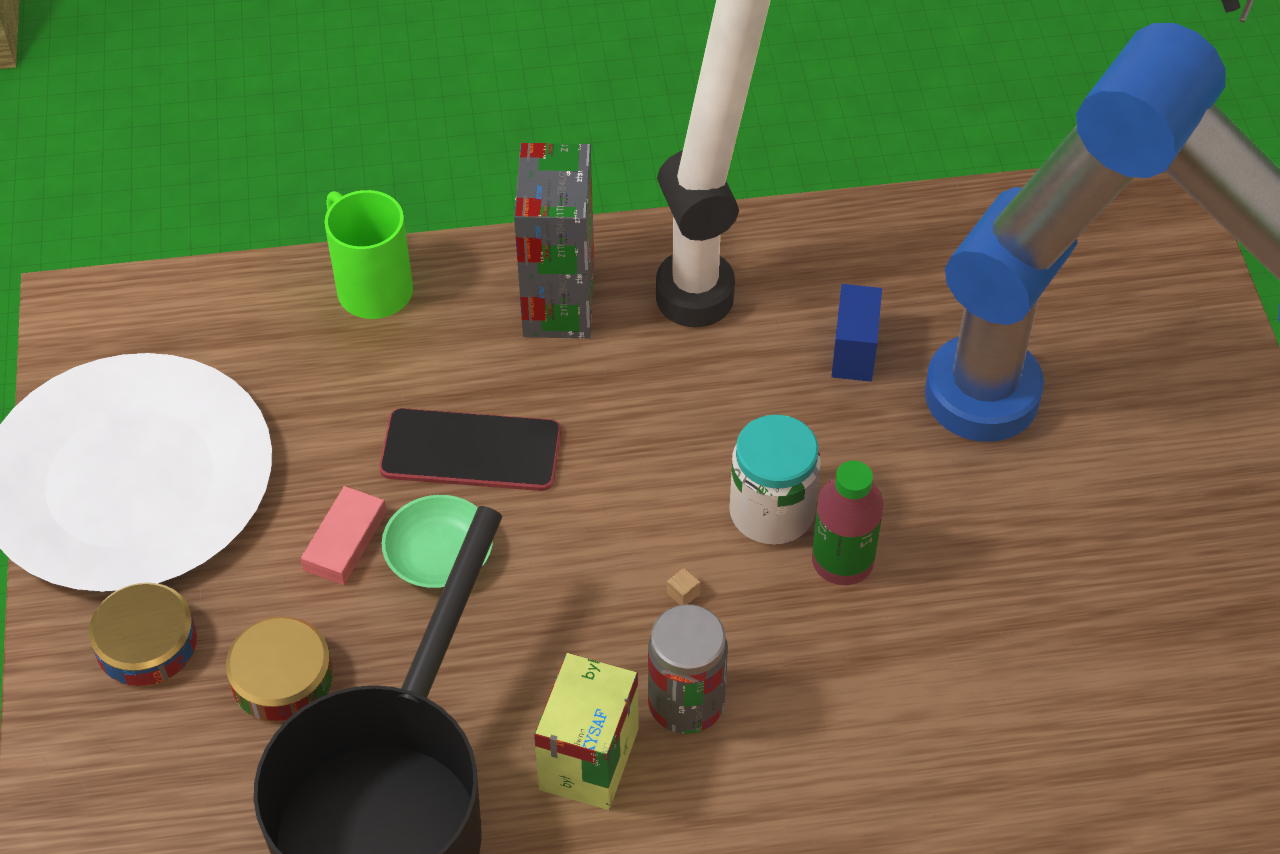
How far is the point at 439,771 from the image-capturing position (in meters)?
1.733

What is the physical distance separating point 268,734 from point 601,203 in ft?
4.358

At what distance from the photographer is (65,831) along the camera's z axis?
1.707 meters

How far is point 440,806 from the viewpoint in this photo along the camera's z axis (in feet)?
5.626

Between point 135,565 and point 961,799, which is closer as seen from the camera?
point 961,799

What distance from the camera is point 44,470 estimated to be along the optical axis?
1910 millimetres

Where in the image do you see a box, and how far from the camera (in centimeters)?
(343, 535), 184.9 centimeters

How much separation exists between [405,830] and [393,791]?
0.036 m

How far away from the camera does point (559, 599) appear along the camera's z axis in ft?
6.019

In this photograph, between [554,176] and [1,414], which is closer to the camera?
[554,176]

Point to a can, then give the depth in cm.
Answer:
(143, 634), 177.4 cm

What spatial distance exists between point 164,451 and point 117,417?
0.201ft

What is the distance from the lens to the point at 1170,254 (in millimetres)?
2064

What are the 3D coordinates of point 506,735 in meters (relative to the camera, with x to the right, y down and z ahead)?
(-0.110, 0.254, 1.757)

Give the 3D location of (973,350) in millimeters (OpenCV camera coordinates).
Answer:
(292, -67, 1870)

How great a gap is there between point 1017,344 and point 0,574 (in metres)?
1.342

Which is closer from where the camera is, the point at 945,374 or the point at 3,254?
the point at 945,374

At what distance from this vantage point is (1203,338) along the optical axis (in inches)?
78.84

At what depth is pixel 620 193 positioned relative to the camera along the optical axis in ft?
9.668
